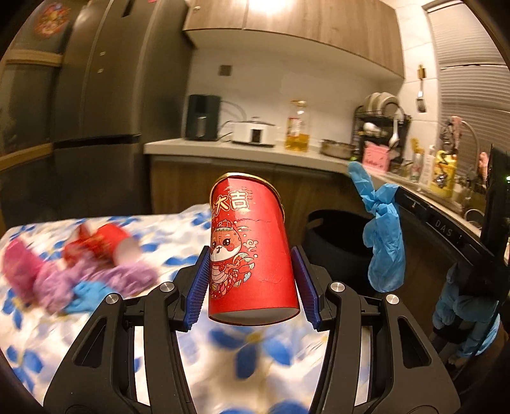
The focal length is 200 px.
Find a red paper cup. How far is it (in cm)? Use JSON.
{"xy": [252, 286], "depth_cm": 8.5}
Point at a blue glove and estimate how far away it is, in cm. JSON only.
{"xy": [383, 231], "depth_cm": 17.9}
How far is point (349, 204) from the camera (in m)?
0.832
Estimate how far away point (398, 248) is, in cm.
16.3
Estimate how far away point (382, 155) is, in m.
0.842
